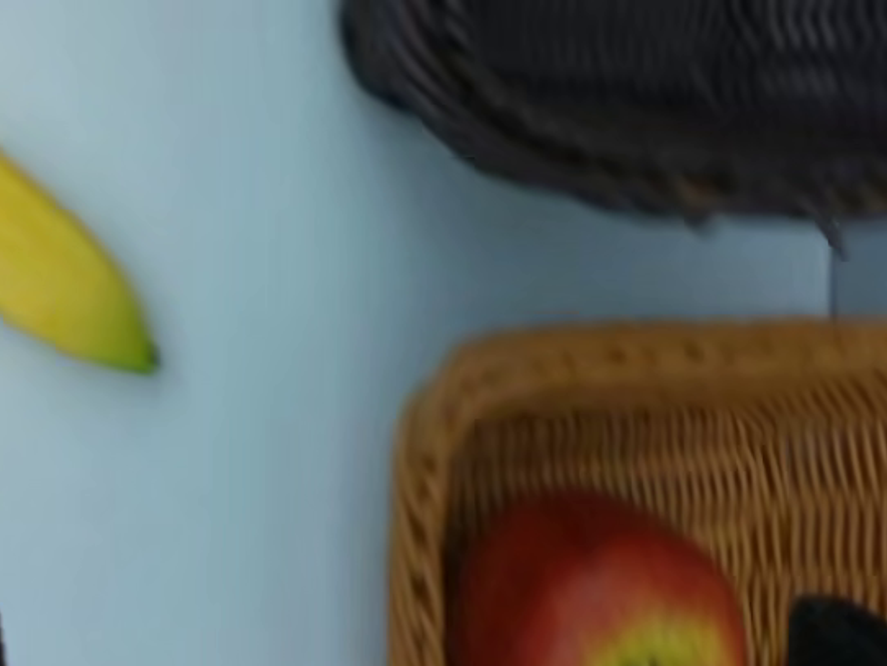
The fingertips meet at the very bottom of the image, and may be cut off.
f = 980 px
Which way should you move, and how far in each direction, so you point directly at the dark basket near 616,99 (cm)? 7.5 cm to the right; 4.2 cm up.
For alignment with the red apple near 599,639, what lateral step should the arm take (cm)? 5.4 cm to the right.
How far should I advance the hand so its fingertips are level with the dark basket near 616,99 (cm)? 23.1 cm.
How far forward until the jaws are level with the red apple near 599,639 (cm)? 11.1 cm.
